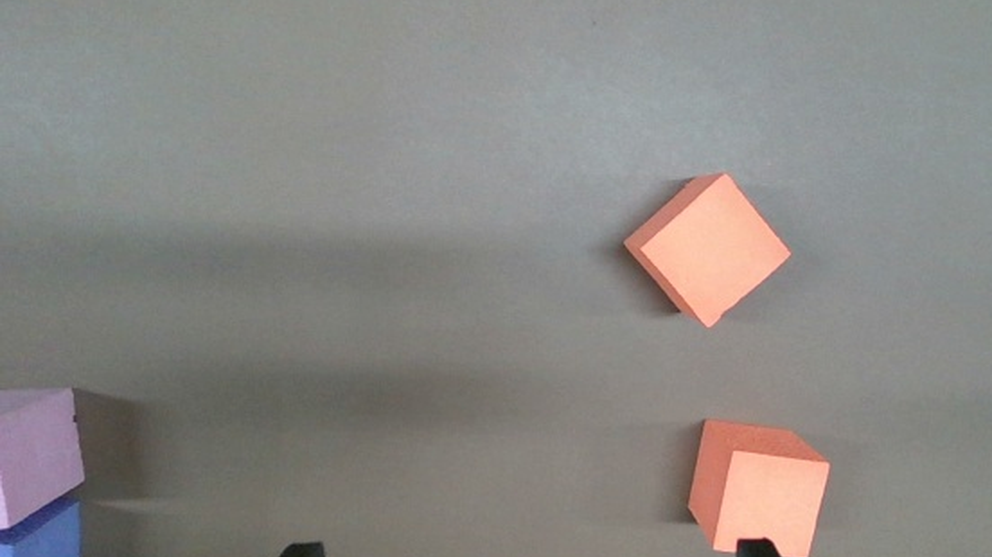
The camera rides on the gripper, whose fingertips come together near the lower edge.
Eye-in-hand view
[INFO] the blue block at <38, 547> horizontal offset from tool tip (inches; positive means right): -11.5
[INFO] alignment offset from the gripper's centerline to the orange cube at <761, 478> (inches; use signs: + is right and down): (4.6, 2.8)
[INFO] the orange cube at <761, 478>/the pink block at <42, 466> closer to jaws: orange cube
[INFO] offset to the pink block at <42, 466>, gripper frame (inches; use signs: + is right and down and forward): (-11.3, 2.4, 8.6)
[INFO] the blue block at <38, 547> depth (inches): 15.3
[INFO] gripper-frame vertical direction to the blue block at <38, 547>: down
